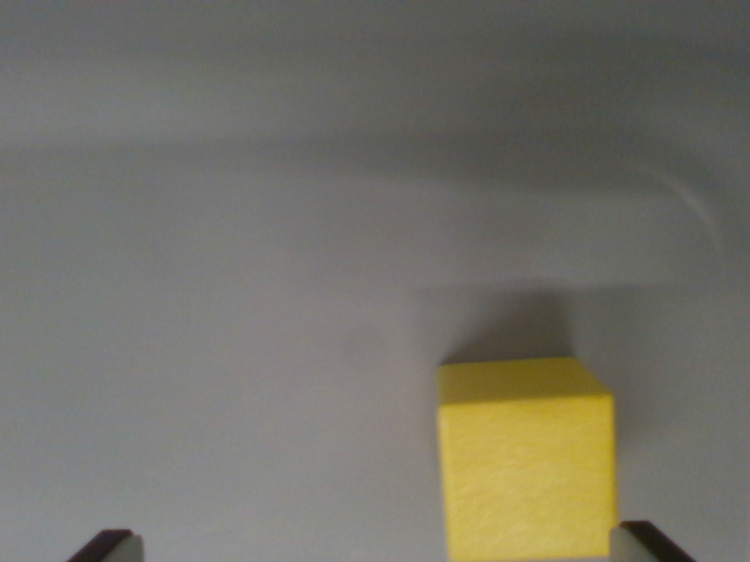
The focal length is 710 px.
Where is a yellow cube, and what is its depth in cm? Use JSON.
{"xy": [524, 426], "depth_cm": 18.1}
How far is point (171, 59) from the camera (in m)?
0.21
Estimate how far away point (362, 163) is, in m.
0.22
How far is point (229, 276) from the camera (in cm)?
22.3
